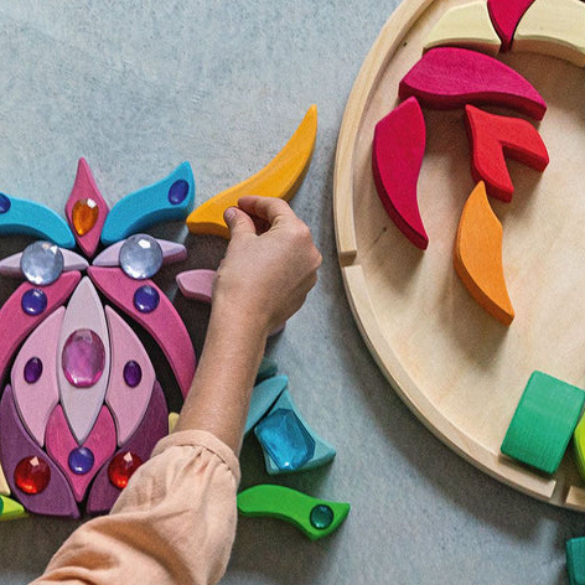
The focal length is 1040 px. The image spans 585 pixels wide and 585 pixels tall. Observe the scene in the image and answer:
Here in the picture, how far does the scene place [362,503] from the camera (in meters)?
0.89

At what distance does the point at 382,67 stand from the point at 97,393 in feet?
1.23

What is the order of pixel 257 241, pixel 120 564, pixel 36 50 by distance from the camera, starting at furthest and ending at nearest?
pixel 36 50 > pixel 257 241 > pixel 120 564

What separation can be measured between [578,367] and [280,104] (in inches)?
14.0

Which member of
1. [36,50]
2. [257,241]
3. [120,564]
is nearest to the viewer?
[120,564]

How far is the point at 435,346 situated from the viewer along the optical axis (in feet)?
2.93

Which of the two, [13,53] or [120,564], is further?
[13,53]

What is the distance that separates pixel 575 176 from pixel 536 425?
22 cm

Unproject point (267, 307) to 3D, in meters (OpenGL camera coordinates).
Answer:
(-0.02, -0.01, -0.82)

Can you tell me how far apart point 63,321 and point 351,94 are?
318 millimetres

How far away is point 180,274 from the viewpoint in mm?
897

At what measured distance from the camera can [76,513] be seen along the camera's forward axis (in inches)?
34.6

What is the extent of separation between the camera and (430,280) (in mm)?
902

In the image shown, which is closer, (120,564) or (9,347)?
(120,564)

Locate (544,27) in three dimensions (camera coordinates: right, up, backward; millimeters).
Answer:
(216, 225, -890)

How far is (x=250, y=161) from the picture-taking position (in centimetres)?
95

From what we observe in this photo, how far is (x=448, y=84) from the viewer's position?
89 cm

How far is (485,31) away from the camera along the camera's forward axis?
0.90 meters

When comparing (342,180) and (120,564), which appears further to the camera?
(342,180)

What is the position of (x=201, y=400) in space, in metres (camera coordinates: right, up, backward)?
(-0.07, -0.08, -0.78)

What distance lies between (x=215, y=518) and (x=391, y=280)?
297 millimetres

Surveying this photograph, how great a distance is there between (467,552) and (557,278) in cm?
25

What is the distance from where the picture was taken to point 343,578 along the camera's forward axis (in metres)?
0.88
